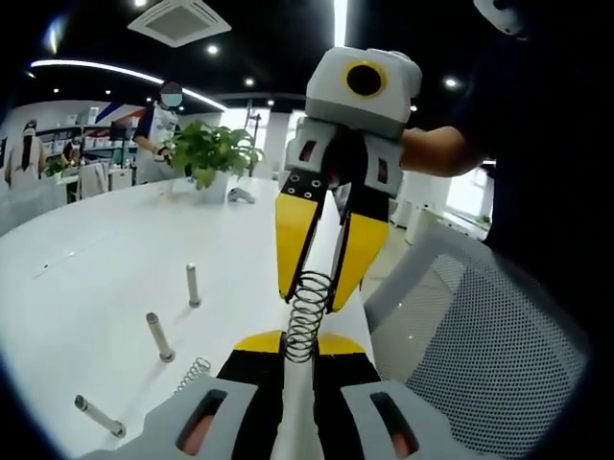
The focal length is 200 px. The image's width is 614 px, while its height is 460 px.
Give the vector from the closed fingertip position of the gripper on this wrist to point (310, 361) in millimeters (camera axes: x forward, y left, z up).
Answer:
(66, -3, -71)

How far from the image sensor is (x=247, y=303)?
0.254 m

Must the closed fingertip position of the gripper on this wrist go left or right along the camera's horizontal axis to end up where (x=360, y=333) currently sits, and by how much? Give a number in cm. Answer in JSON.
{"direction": "right", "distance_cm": 6.9}

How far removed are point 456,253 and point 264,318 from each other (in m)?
0.266

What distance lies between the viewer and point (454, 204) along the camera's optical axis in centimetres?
343.6

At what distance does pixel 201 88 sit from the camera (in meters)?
3.465

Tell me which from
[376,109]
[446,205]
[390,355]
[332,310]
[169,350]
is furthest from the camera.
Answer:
[446,205]

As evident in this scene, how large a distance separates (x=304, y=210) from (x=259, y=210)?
66.0 centimetres

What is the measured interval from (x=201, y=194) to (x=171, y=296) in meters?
0.576

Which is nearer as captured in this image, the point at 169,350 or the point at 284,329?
the point at 169,350

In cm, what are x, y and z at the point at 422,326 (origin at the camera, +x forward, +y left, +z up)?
(23.2, -16.9, -12.7)

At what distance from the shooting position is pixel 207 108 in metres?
4.127

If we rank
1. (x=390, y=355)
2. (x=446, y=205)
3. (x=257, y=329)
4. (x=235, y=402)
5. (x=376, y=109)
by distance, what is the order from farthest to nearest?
(x=446, y=205)
(x=390, y=355)
(x=257, y=329)
(x=376, y=109)
(x=235, y=402)

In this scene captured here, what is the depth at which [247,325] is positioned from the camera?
21.7 cm

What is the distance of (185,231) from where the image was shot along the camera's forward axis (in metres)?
0.436

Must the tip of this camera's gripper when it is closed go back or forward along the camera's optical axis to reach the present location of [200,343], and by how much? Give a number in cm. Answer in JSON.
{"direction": "forward", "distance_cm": 5.7}

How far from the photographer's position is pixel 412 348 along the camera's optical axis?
22.7cm

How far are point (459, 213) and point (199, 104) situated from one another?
668.0 centimetres

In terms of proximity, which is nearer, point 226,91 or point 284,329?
point 284,329

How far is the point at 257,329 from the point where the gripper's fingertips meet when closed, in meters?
0.125

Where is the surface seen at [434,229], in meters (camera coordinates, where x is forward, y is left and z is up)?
(0.245, -0.184, 0.010)

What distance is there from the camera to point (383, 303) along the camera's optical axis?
283mm

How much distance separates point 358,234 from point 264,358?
69 millimetres

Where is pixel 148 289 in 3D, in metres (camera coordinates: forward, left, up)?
(0.221, 0.223, -0.076)

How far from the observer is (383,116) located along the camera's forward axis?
0.381 feet

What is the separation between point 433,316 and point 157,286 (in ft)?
1.301

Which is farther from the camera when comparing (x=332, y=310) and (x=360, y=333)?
(x=360, y=333)
